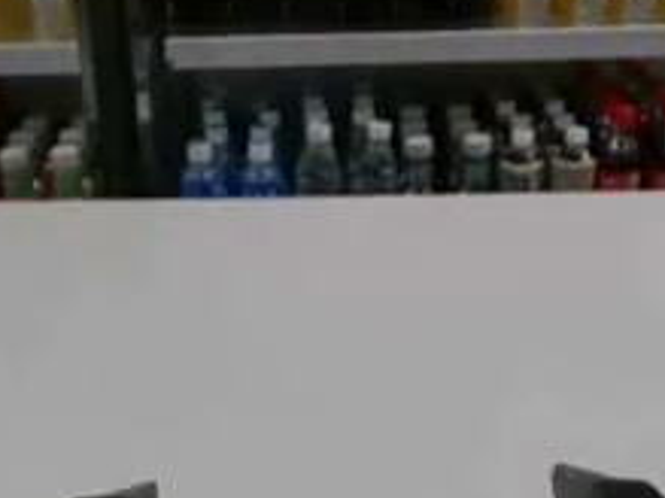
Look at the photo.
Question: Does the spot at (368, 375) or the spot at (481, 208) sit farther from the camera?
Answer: The spot at (481, 208).

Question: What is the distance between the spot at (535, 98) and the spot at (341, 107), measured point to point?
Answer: Approximately 11.6 inches.

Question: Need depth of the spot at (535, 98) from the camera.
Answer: Approximately 59.5 inches.

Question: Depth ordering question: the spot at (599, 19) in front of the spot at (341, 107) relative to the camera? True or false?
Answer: True.

